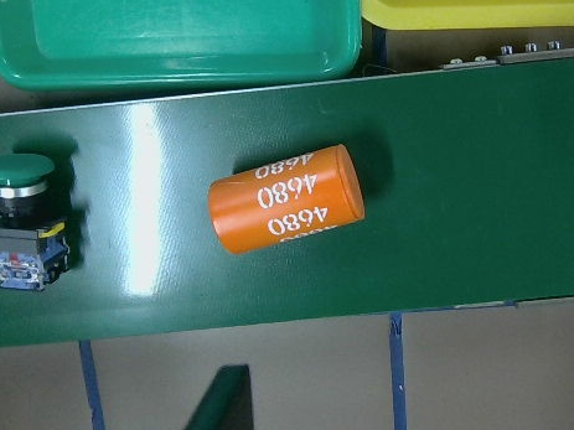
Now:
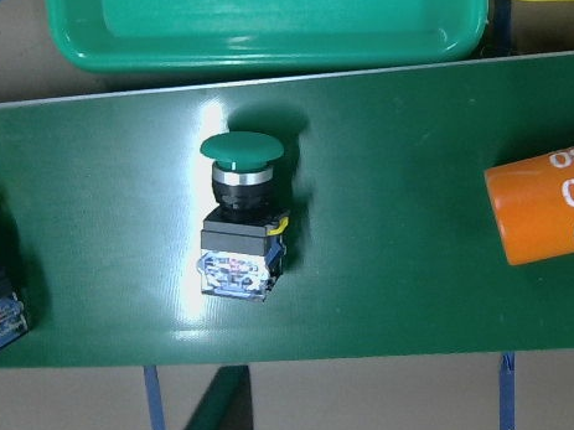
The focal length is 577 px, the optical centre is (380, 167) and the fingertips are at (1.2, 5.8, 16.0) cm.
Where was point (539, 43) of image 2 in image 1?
[408, 63]
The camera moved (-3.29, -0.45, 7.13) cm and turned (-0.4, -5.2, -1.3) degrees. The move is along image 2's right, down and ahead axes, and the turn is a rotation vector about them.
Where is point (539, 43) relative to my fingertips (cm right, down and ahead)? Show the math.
In image 1: (408, 63)
Lens distortion: small
Without the rotation = (408, 63) rotated by (0.4, 5.2, 1.3) degrees = (463, 59)
Parallax in x = 463 − 539 = -76 px
Pixels from centre = 463 − 380 = 83 px
Depth = (focal length × move right − pixels from centre × move ahead) / parallax = (577 × (-3.29) − 83 × 7.13) / (-76) = (-1898.33 − 591.79) / (-76) = -2490.12 / (-76) = 32.8 cm
Right of the camera = (x − centre x) × depth / focal length = (539 − 380) × 32.8 / 577 = 9.0 cm
Down from the camera = (y − centre y) × depth / focal length = (43 − 167) × 32.8 / 577 = -7.0 cm
Offset = (right, down, depth) − fingertips = (9.0, -7.0, 32.8) − (1.2, 5.8, 16.0) = (7.8, -12.8, 16.8) cm
Between the fingers? no
